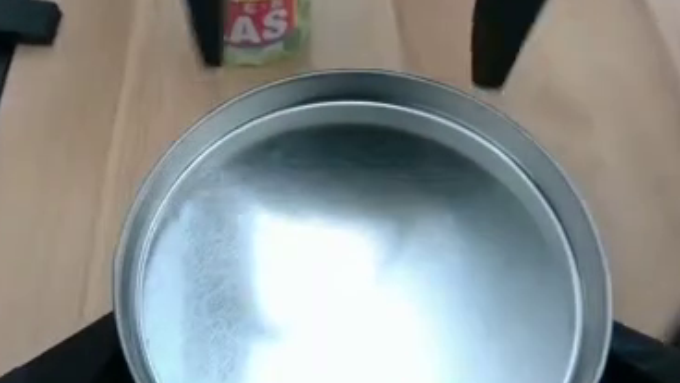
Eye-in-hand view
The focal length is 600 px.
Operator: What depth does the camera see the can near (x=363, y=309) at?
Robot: 8.9cm.
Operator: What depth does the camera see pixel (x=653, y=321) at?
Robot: 24.3cm.
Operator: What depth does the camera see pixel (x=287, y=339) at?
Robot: 8.5cm.
